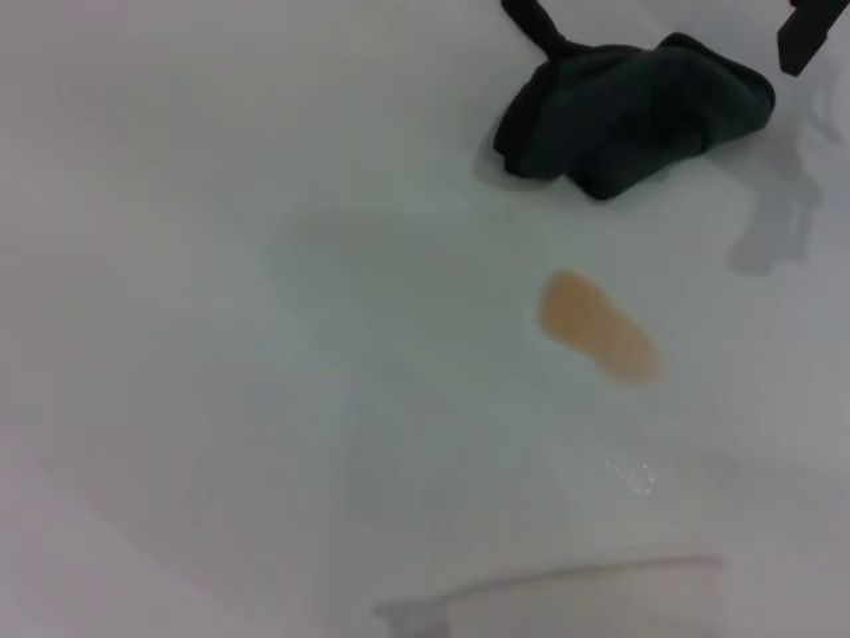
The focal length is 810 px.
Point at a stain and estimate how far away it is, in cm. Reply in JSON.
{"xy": [579, 315], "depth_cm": 29.6}
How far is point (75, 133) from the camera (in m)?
0.297
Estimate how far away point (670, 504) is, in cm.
26.1
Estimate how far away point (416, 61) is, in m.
0.356
